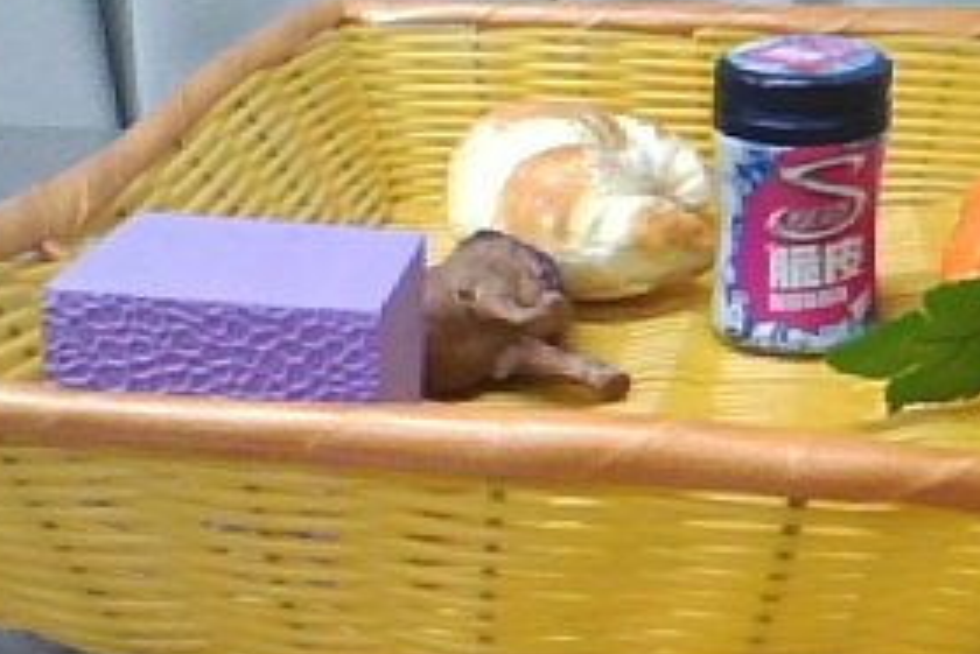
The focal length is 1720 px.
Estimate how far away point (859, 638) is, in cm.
28.2
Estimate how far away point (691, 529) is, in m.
0.26
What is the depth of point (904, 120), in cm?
59.6
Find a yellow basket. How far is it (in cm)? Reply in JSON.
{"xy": [740, 529], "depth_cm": 26.0}
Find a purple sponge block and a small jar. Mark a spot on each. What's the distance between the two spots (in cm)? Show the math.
Purple sponge block: pixel (225, 306), depth ≈ 30.3 cm
Small jar: pixel (803, 103), depth ≈ 44.4 cm
Offset in the image plane ≈ 13.5 cm
Depth offset = 44.4 - 30.3 = 14.1 cm
Straight-line distance = √(offset in the image plane² + depth offset²) = √(13.5² + 14.1²) = 19.5 cm
